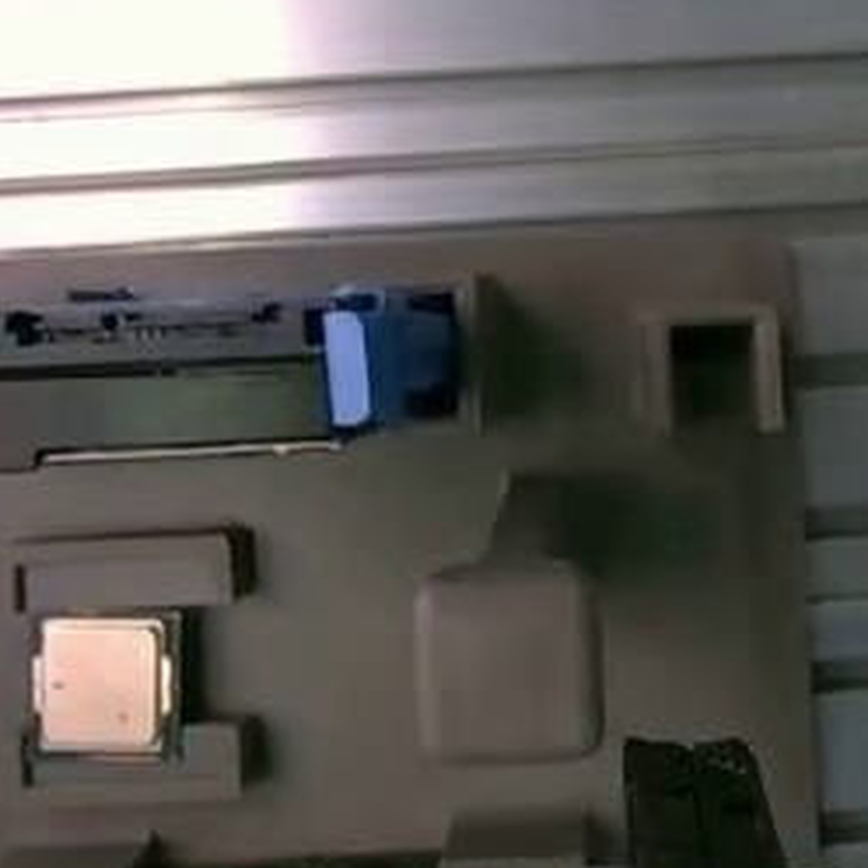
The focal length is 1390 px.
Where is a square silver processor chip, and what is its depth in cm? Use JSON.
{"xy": [99, 663], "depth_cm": 33.7}
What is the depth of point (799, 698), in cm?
35.6
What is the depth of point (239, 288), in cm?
35.4
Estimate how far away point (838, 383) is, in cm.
36.4
